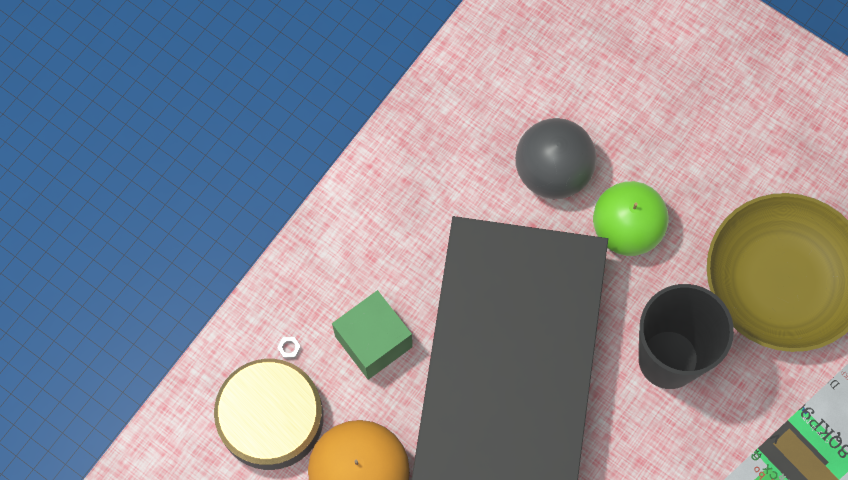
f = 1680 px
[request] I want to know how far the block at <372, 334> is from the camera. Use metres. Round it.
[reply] 1.3 metres
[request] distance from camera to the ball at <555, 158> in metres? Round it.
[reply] 1.3 metres
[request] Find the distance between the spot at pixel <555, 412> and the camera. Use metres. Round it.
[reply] 1.3 metres
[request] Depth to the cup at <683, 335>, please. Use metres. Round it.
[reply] 1.4 metres
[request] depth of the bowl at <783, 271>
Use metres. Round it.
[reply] 1.4 metres
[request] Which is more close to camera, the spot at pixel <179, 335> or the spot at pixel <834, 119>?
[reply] the spot at pixel <834, 119>
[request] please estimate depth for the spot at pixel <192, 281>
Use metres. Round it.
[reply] 2.2 metres
